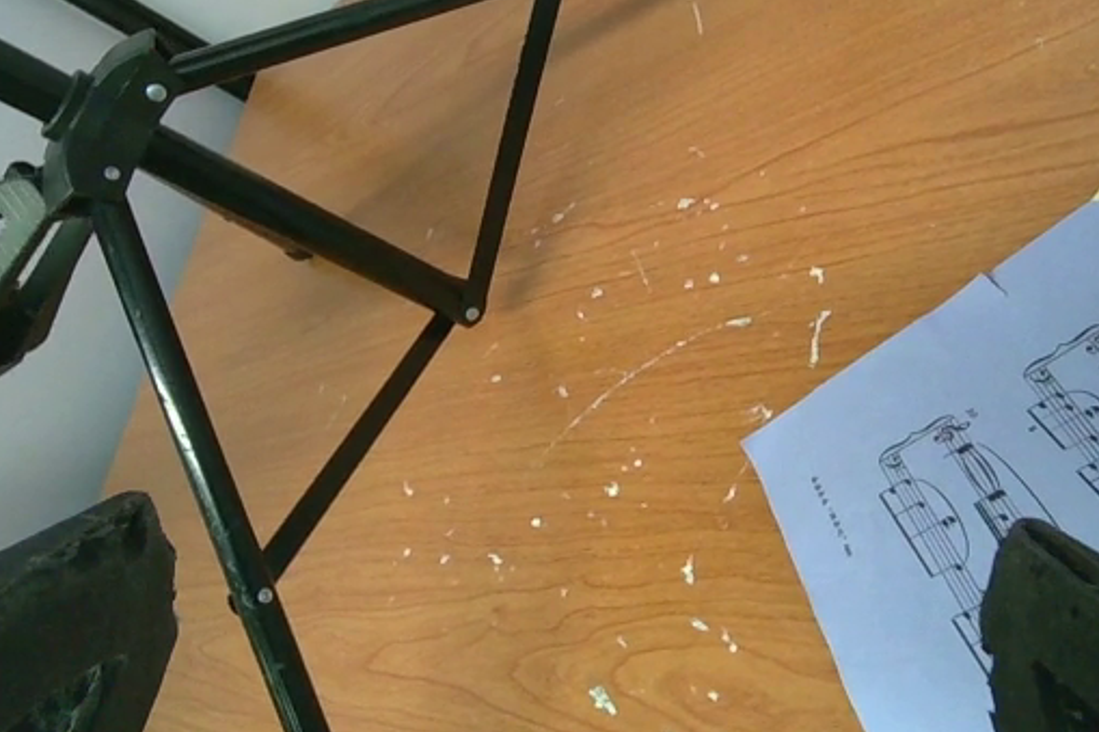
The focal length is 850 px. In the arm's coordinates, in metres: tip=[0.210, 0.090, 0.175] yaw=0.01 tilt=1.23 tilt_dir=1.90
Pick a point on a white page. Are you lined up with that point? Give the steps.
White page: at (1069, 394)
Going straight down, the gripper lands at: (1077, 700)
Gap right in the picture ≈ 0.023 m
Gap up in the picture ≈ 0.070 m
Picture right, in the arm's axes = (cos(yaw), sin(yaw)) = (cos(0.01), sin(0.01)) = (1.000, 0.010)
Picture up, in the arm's axes = (-sin(yaw), cos(yaw)) = (-0.010, 1.000)
Move = gap right · picture right + gap up · picture up = 0.023 · (1.000, 0.010) + 0.070 · (-0.010, 1.000) = (0.022, 0.070) m
Goal = tip + move = (0.210, 0.090) + (0.022, 0.070) = (0.232, 0.160) m
Distance to move = √(0.022² + 0.070²) = 0.073 m
Lined up (within 0.02 m)? 0.073 ≥ 0.02, so no
